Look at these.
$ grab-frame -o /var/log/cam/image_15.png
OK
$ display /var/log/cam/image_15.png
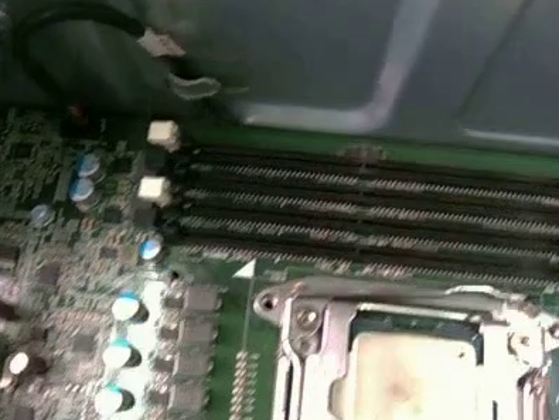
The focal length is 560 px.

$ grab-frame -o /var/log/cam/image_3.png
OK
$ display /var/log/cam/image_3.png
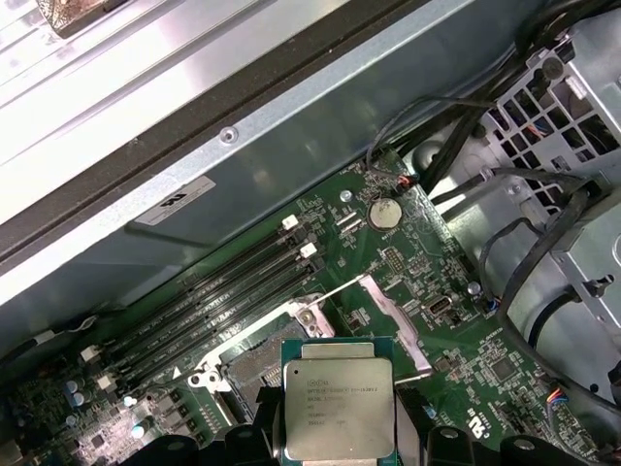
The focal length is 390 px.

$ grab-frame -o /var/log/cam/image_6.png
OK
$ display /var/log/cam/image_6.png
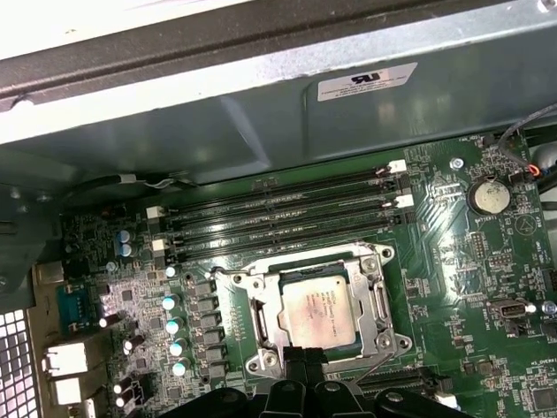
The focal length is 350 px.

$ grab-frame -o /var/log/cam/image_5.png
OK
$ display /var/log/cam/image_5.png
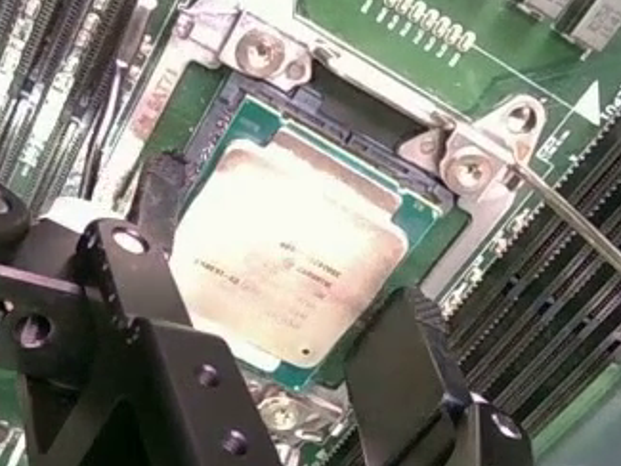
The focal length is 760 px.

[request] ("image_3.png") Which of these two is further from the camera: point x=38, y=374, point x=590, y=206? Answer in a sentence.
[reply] Point x=38, y=374 is farther.
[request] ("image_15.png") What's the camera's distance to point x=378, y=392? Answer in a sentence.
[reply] It's roughly 16.9 cm from the lens.
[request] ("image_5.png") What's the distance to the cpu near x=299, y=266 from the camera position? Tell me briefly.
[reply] Depth: 15.5 cm.
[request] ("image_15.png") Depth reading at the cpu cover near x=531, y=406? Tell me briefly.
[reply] 16.9 cm, roughly.
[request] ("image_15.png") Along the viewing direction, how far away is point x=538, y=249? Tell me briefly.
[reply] Approximately 18.8 cm.
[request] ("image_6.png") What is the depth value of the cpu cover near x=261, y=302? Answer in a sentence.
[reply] The depth is 21.7 cm.
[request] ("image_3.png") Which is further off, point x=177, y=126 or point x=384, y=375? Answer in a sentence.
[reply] Point x=384, y=375 sits farther back.
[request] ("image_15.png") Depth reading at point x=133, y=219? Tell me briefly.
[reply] Roughly 17.7 cm from the viewpoint.
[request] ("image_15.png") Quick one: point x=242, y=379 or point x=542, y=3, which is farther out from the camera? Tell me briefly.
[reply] Probably point x=242, y=379.
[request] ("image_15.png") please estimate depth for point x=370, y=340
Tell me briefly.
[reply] Somewhere near 17.4 cm.
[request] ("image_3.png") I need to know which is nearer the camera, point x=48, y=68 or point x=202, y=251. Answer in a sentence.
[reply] The closer one is point x=202, y=251.
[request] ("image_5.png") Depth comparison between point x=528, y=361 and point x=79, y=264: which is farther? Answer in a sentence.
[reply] Point x=528, y=361 is the more distant one.
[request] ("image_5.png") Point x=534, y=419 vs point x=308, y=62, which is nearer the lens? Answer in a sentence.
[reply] The nearer one is point x=308, y=62.
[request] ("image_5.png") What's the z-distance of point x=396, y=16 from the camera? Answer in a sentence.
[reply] Point x=396, y=16 sits about 14.2 cm away.
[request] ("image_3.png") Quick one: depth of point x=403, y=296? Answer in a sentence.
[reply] That's 24.7 cm.
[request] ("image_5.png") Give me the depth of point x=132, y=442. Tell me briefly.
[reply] Roughly 8.7 cm.
